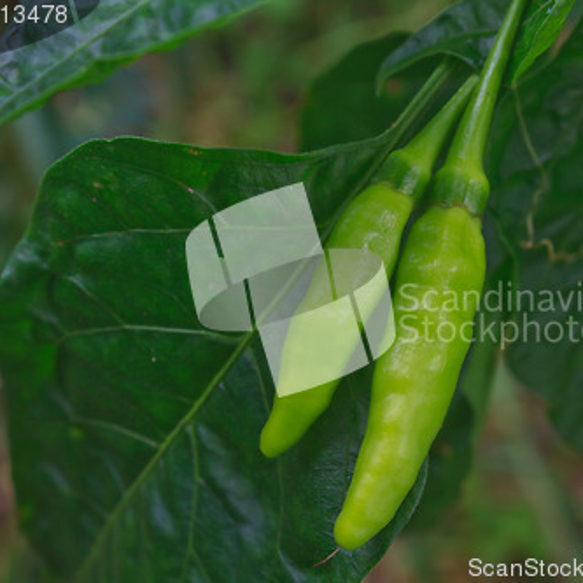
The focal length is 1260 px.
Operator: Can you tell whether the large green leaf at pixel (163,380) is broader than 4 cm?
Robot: yes
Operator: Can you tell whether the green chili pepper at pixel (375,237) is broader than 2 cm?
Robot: no
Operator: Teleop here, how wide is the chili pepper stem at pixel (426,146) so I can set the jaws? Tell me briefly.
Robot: The chili pepper stem at pixel (426,146) has a width of 0.4 cm.
